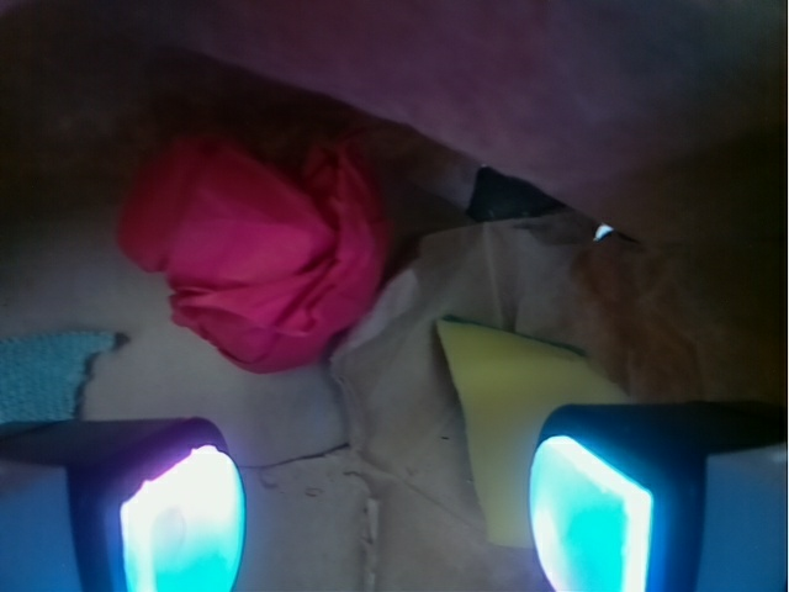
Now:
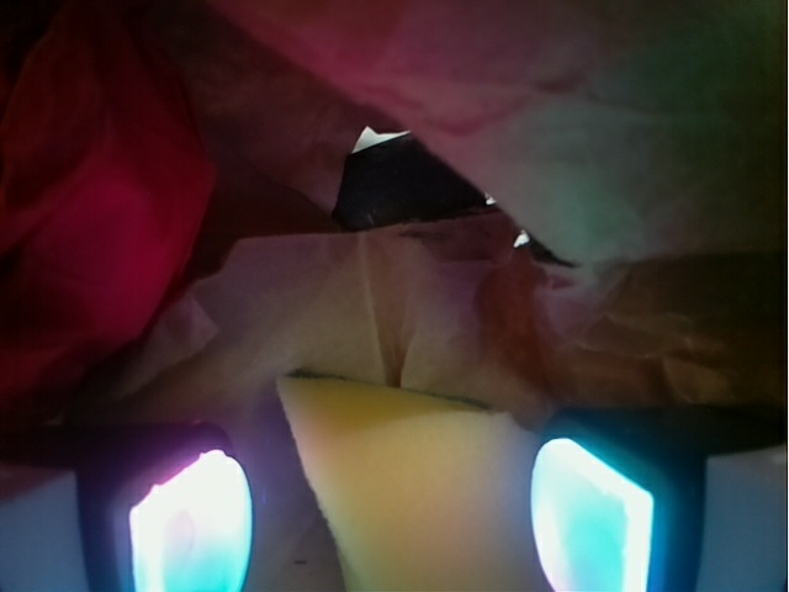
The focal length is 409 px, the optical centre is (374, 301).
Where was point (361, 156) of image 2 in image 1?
[486, 170]
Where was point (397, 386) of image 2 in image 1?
[512, 331]
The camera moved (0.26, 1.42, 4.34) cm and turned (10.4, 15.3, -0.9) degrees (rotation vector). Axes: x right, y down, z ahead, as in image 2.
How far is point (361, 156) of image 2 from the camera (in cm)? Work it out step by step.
Same point in image 1: (486, 170)
Lens distortion: small
Corrected for the turn = (486, 170) rotated by (-10.4, -15.3, 0.9) degrees = (373, 252)
Shift in y = 252 - 156 = 96 px
Pixels from centre = 252 - 301 = -49 px
Depth = (focal length × move down - pixels from centre × move ahead) / shift = (409 × 1.42 - (-49) × 4.34) / 96 = (580.78 - (-212.66)) / 96 = 793.44 / 96 = 8.3 cm
